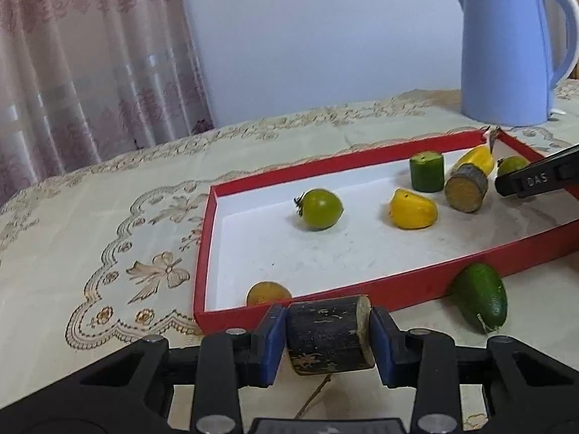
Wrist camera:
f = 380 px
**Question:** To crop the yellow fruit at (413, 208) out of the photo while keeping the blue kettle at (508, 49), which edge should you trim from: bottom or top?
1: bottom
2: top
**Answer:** 1

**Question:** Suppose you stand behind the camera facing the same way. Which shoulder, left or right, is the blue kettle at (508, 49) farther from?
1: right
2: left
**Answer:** 2

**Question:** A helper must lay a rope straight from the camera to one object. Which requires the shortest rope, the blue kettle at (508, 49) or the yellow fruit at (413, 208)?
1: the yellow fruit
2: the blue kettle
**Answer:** 1

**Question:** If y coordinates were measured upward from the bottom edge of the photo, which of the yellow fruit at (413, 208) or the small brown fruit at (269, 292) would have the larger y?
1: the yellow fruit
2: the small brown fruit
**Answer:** 1

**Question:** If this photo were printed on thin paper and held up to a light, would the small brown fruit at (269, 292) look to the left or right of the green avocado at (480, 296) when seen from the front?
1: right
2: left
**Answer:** 2

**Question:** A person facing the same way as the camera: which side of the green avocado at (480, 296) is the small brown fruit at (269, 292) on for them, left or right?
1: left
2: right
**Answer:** 1

